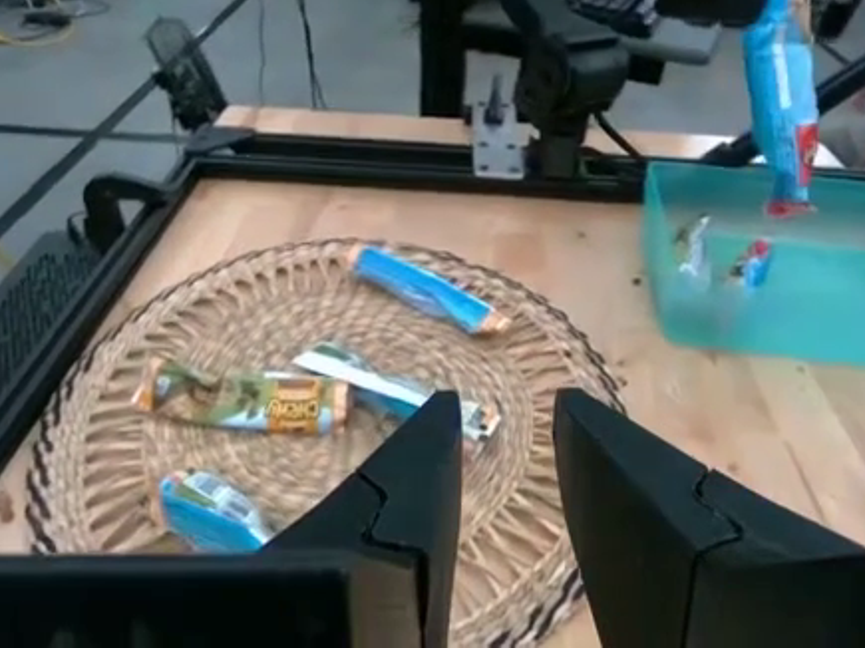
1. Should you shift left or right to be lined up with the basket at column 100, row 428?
left
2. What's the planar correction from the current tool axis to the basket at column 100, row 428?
left by 8.9in, then down by 6.3in
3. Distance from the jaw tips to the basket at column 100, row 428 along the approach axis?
10.0in
